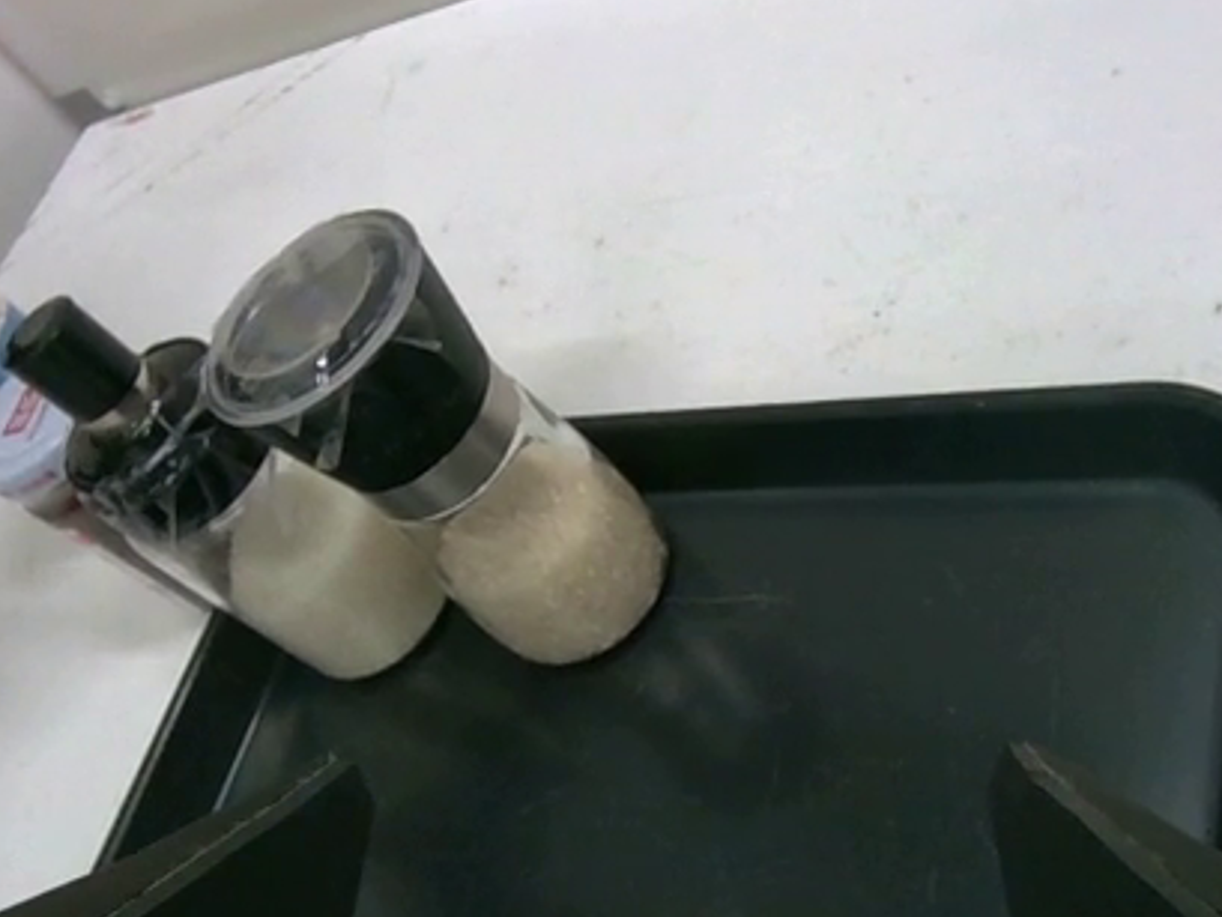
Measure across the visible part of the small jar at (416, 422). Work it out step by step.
True size ~ 13.9 cm
Edges: (262, 268), (628, 634)
Size in pixels = sqrt((628 - 262)**2 + (634 - 268)**2) = 518 px
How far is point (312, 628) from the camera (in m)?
0.367
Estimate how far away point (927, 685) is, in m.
0.306
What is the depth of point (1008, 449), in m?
0.318
